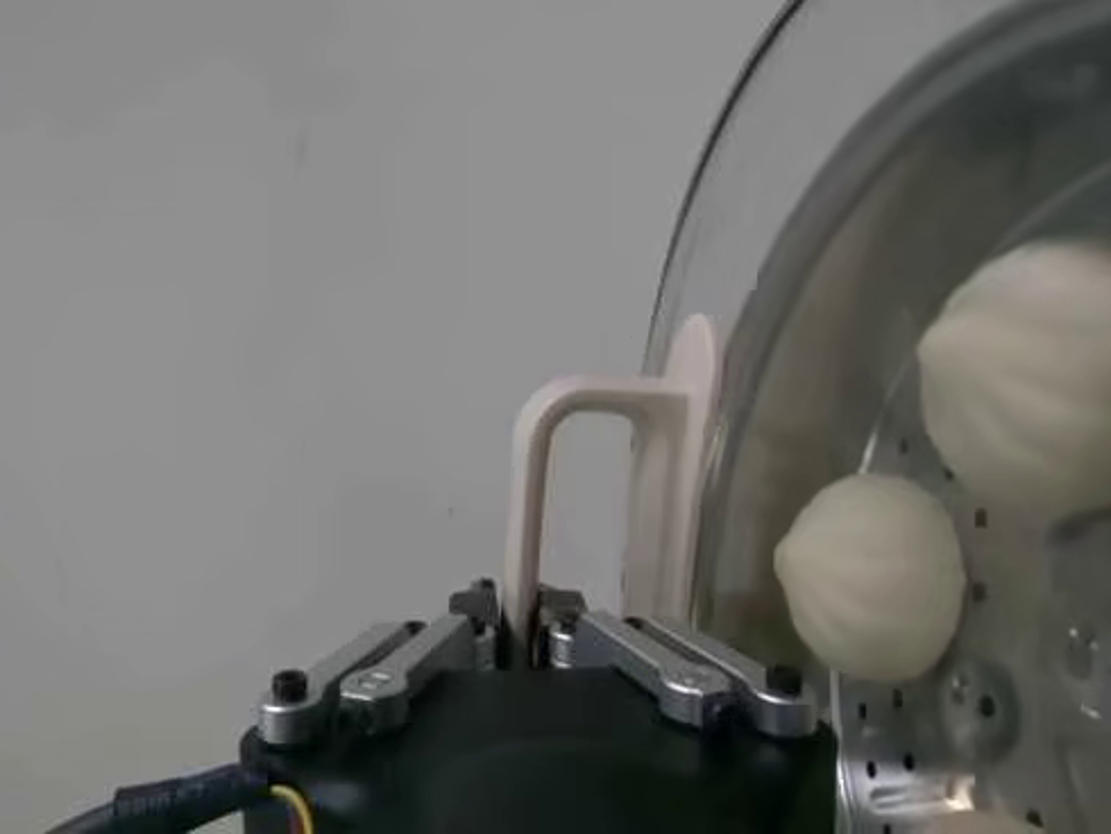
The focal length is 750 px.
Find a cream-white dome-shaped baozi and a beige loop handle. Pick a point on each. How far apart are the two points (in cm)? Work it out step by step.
Cream-white dome-shaped baozi: at (867, 554), depth ≈ 26.4 cm
Beige loop handle: at (665, 404), depth ≈ 22.1 cm
Difference across the image ≈ 9.8 cm
Depth difference = 26.4 − 22.1 = 4.3 cm
Straight-line distance = √(difference across the image² + depth difference²) = √(9.8² + 4.3²) = 10.7 cm
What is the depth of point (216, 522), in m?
0.534
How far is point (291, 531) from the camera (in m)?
0.535
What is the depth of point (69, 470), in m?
0.530
